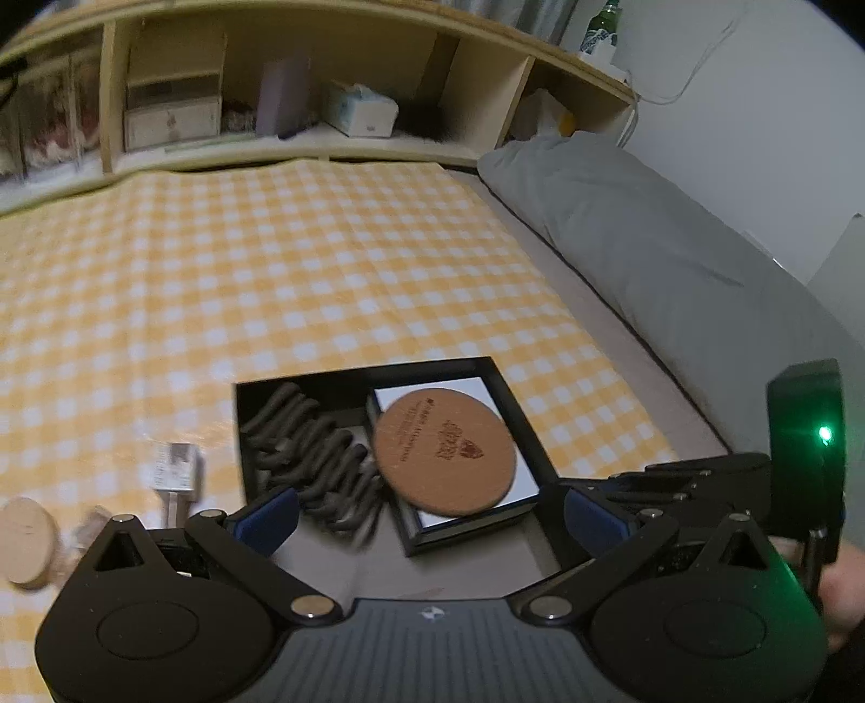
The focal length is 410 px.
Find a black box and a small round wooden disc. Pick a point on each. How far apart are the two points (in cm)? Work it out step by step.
Black box: at (344, 391), depth ≈ 28.3 cm
Small round wooden disc: at (446, 452), depth ≈ 26.2 cm
Gap across the image ≈ 8.2 cm
Depth gap = 28.3 − 26.2 = 2.1 cm
Straight-line distance = √(gap across the image² + depth gap²) = √(8.2² + 2.1²) = 8.5 cm
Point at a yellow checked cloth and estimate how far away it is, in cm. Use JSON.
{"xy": [148, 293], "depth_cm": 32.6}
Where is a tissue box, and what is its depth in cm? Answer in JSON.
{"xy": [356, 111], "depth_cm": 57.2}
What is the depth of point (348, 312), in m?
0.39
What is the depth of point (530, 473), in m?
0.28
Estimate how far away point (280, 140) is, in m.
0.54
